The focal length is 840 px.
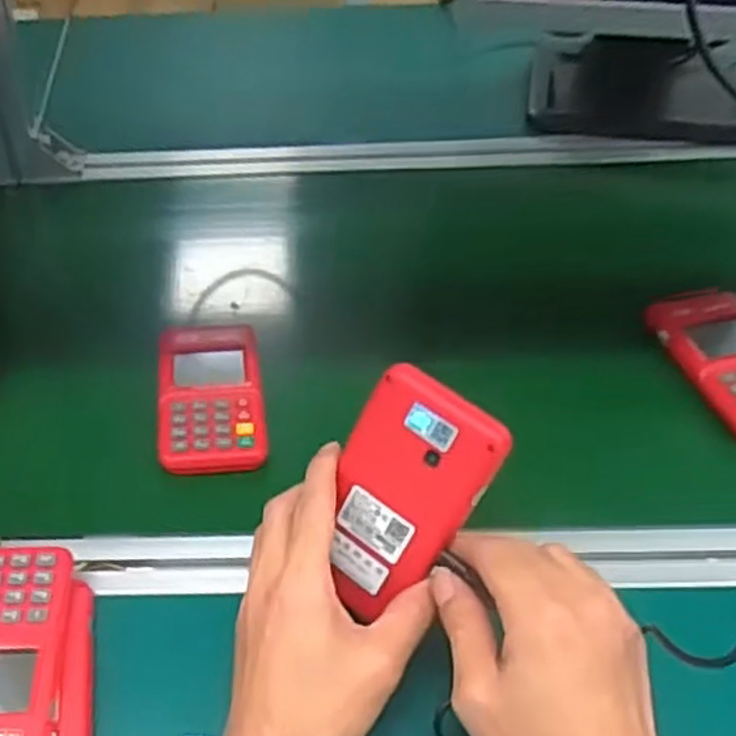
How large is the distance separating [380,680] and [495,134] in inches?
23.83

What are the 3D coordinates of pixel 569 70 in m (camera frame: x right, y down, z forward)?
(0.177, -0.264, 0.875)

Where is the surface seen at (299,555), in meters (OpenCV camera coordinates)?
(-0.032, 0.090, 0.391)

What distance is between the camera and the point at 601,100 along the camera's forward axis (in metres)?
0.935

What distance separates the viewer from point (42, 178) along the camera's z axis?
0.753m

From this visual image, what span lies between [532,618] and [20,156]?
60.5 centimetres

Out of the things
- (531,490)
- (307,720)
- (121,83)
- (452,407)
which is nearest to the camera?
(307,720)

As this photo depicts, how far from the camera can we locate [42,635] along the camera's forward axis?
0.404 metres

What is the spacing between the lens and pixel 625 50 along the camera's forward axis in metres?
0.914

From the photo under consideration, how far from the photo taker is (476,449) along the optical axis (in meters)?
0.397

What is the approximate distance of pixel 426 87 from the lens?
912 millimetres

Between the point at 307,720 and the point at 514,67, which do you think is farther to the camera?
the point at 514,67

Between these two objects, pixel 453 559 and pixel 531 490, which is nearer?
pixel 453 559

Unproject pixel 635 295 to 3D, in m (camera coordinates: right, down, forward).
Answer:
(0.226, -0.055, 0.797)

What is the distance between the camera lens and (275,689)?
0.361 metres

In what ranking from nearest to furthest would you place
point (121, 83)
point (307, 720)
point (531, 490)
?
point (307, 720) → point (531, 490) → point (121, 83)

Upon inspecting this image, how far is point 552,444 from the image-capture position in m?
0.832

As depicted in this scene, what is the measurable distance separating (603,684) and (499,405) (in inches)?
20.84

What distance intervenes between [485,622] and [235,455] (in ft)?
0.688

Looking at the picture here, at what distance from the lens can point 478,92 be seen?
0.886 meters

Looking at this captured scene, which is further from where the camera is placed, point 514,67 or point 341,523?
point 514,67

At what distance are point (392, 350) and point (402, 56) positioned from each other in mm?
295

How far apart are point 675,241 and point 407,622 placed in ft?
1.634
